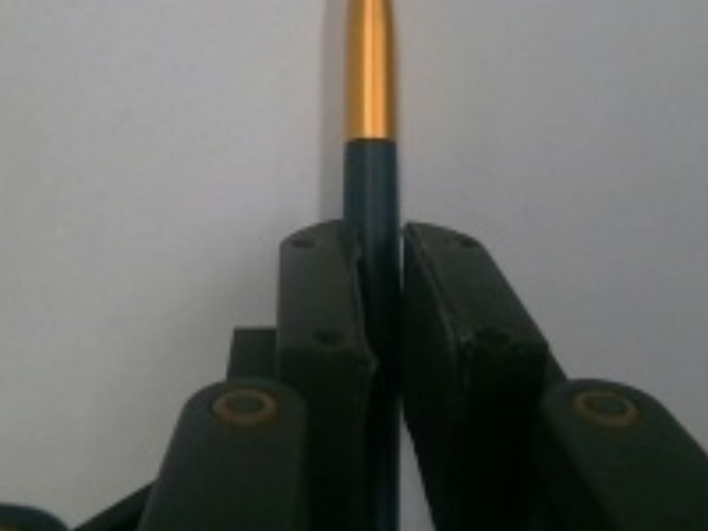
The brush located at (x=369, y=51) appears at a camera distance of 11cm.
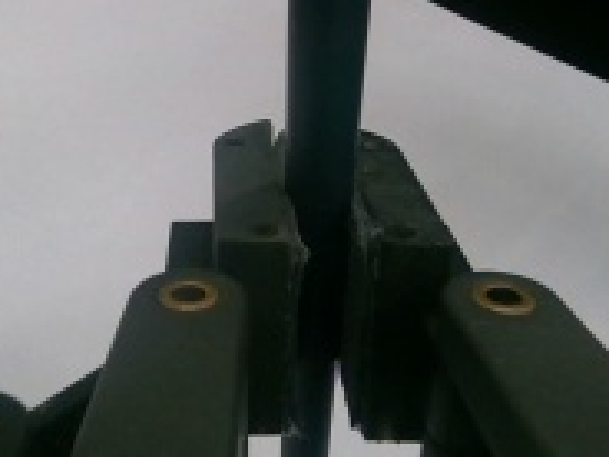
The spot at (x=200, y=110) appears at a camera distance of 35cm.
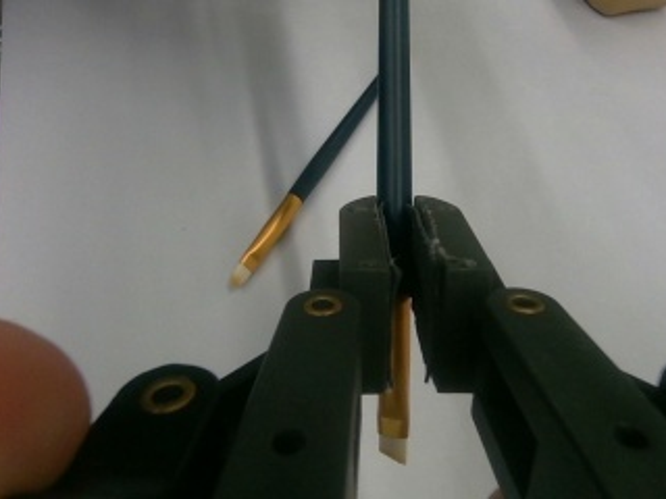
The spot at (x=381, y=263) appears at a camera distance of 8cm.
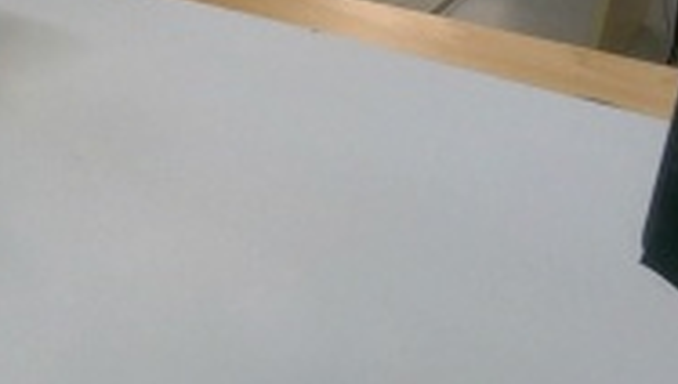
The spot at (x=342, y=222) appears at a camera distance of 32cm.
